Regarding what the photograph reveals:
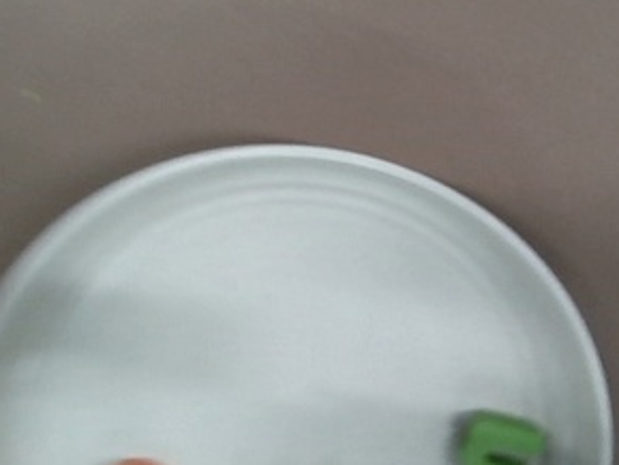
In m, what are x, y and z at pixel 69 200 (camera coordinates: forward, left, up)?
(0.269, 0.075, 0.010)

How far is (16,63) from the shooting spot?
0.260 meters

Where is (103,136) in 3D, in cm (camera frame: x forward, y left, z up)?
(26.3, 6.3, 3.0)

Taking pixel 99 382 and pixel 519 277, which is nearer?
pixel 519 277

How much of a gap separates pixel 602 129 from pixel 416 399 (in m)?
0.104

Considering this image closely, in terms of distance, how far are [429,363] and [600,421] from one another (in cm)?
5.5

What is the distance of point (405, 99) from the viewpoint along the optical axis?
9.91 inches

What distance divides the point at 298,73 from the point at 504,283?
89 millimetres

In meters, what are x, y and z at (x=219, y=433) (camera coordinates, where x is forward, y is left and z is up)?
(0.277, 0.029, -0.066)

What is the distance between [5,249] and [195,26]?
9.5cm

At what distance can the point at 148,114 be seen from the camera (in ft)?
0.852

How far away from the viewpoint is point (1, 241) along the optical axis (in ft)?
0.897

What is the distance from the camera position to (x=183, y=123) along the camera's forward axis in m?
0.260

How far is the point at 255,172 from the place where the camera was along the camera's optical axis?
24.5 cm

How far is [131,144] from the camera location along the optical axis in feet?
0.861

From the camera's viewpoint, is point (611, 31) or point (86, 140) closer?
point (611, 31)

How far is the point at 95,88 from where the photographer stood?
10.22 inches

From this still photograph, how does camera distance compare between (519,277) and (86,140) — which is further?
(86,140)

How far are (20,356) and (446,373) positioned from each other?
0.133 m

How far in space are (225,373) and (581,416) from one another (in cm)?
11.3

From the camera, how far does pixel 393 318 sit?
0.261 meters
